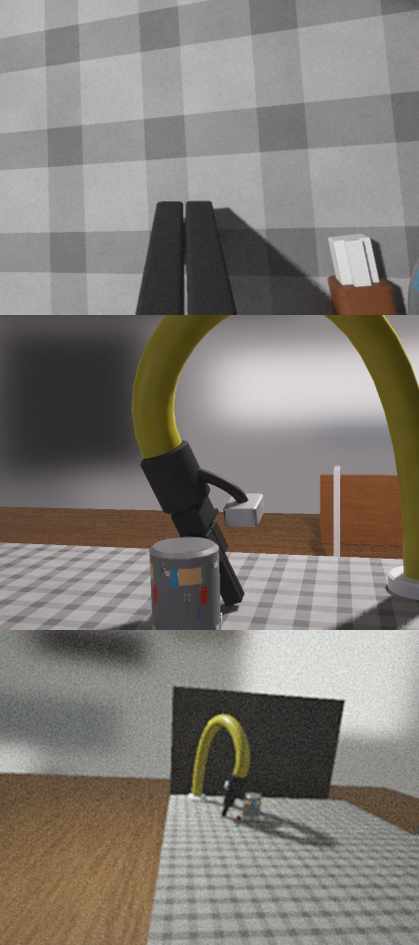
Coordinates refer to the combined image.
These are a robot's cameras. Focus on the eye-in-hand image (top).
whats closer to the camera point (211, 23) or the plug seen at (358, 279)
The plug seen at (358, 279) sits closer.
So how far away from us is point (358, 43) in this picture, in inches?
Looks like 4.5 in.
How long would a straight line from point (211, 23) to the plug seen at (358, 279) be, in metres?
0.113 m
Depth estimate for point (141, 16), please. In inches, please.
About 4.9 in from the camera.
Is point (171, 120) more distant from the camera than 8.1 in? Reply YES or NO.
NO
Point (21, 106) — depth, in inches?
The depth is 5.2 in.
